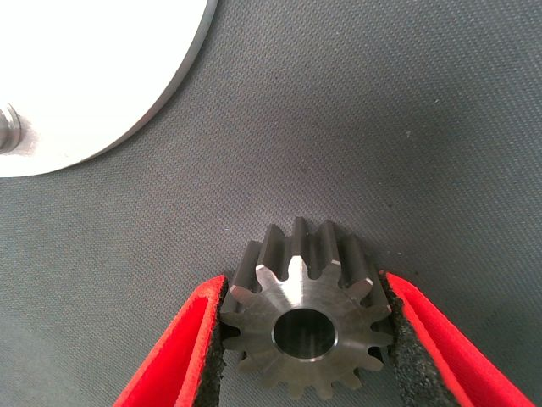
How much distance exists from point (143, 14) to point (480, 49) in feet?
0.263

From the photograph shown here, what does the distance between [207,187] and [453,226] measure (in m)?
0.070

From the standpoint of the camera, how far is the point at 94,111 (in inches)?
3.31

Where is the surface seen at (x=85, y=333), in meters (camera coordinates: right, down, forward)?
(-0.067, 0.044, 0.115)

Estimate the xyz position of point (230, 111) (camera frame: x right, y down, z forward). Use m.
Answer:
(-0.012, -0.026, 0.087)

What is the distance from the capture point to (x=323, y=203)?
0.092m

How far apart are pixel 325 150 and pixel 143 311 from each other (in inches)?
3.14

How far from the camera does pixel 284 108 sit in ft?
0.281

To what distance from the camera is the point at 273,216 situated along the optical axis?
9.5cm

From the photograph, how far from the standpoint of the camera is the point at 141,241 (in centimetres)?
10.2

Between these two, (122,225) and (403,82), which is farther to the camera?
(122,225)

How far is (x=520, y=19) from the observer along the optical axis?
0.243 feet

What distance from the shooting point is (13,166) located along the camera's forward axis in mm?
91

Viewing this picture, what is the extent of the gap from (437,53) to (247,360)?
0.088 m

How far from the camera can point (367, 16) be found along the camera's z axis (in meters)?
0.077

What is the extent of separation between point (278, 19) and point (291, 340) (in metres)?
0.080

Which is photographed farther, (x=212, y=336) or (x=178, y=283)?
(x=178, y=283)

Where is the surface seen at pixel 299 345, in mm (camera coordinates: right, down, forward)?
(6, 34, 81)

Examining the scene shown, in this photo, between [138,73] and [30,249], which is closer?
[138,73]

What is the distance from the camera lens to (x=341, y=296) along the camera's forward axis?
75 millimetres

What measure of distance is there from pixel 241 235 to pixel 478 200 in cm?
6.6
